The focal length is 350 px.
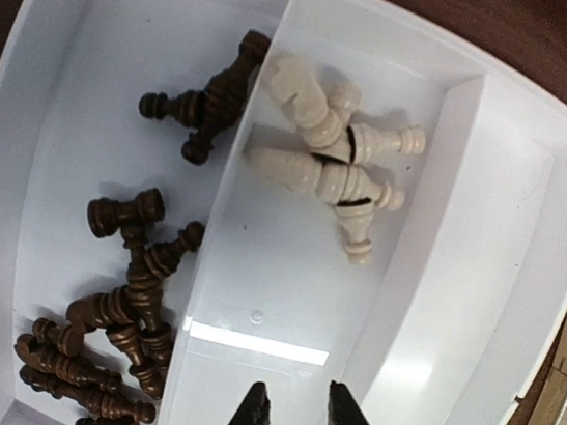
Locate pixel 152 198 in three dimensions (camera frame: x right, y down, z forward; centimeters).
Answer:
(-5.3, -0.6, 13.4)

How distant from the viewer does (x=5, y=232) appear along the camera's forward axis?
0.13 meters

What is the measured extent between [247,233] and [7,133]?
115 mm

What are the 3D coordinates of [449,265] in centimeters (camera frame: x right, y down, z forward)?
(8.0, 2.6, 15.5)

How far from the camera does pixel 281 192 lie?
0.15 meters

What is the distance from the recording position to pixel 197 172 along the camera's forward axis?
144 mm

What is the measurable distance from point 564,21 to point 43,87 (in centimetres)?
29.1

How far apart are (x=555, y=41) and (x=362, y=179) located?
0.16 metres

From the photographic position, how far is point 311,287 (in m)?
0.15

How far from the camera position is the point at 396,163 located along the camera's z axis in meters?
0.15

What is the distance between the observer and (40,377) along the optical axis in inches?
5.54

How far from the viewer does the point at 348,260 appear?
149mm

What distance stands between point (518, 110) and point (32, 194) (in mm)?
232

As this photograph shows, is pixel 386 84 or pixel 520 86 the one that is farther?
pixel 386 84

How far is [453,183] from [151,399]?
176 mm

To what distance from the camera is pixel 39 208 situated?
0.466 ft

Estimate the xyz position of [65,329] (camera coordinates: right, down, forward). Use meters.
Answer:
(-0.105, 0.055, 0.140)

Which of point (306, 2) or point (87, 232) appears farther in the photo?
point (87, 232)

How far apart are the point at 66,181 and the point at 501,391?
23.8 cm

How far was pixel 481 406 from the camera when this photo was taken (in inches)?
5.84

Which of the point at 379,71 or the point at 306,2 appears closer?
the point at 306,2
